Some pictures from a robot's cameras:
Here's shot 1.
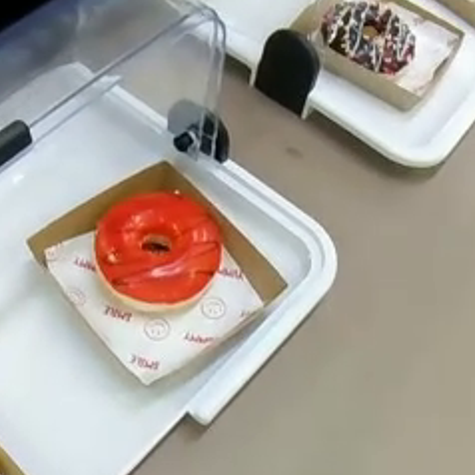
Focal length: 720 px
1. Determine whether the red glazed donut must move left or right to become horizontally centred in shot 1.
right
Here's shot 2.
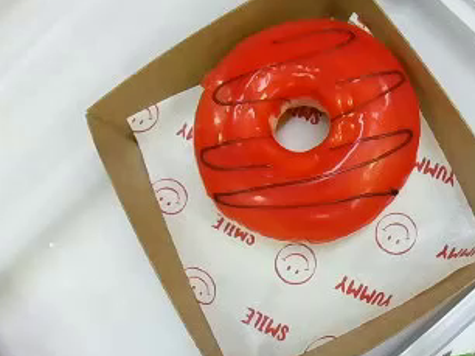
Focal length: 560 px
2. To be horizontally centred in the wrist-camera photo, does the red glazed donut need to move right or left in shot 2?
left
